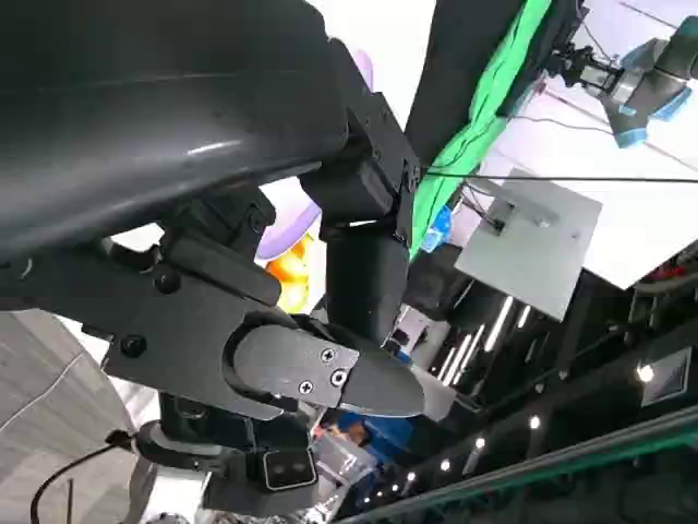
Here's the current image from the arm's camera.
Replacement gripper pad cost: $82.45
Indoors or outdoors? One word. Indoors
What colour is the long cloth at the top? Bright green
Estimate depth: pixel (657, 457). Estimated at 2.12m.
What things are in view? Black gripper, robot arm, green cloth, ceiling lights
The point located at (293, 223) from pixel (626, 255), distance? Best guess: 1.77m.
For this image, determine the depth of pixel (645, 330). About 2.91m from the camera.
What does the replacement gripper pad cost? $82.45
